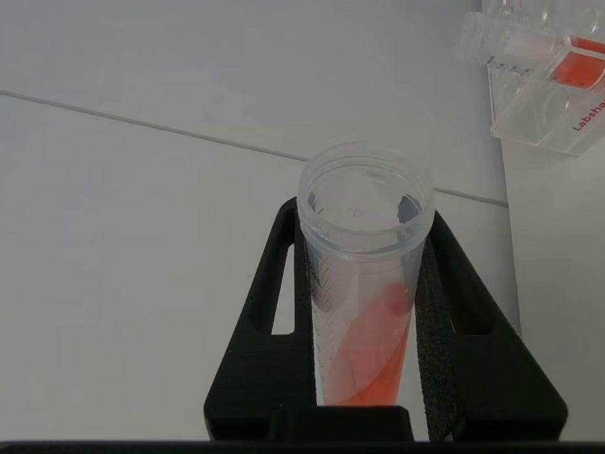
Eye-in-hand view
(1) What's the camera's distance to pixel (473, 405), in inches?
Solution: 2.4 inches
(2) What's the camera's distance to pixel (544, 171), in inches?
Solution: 13.7 inches
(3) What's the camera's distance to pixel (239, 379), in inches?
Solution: 2.8 inches
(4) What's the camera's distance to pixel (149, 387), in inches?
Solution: 11.8 inches
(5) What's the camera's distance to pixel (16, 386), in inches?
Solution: 11.5 inches
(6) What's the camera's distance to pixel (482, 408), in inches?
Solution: 2.4 inches
